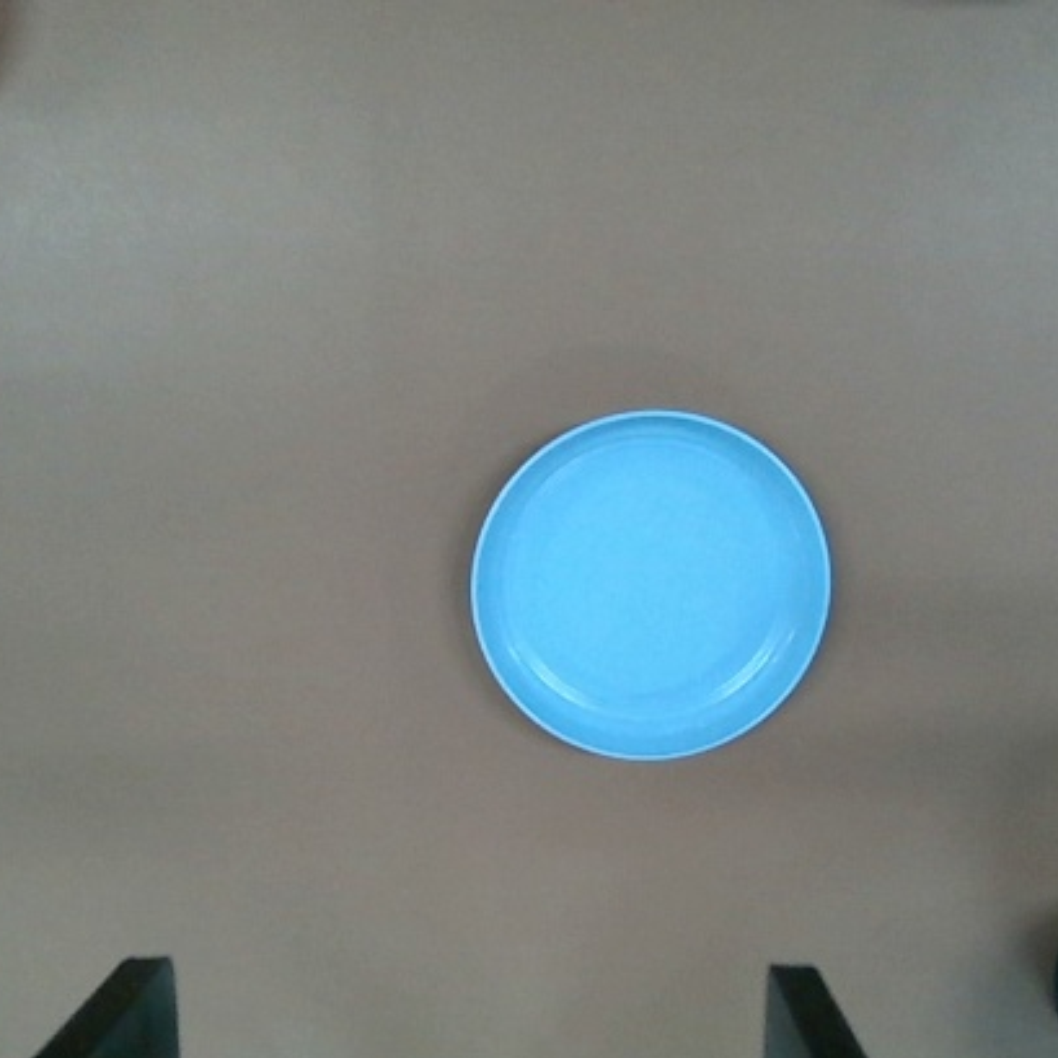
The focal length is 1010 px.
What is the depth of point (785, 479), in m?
0.548
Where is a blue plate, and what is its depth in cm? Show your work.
Location: (653, 549)
Endpoints: (472, 585), (829, 585)
Apparent span = 829 − 472 = 357 px
Physical span ≈ 20.1 cm
Depth = focal length × physical span / apparent span = 1010 × 20.1 / 357 = 56.9 cm
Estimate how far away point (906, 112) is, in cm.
51.5
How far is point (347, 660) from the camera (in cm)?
59.4
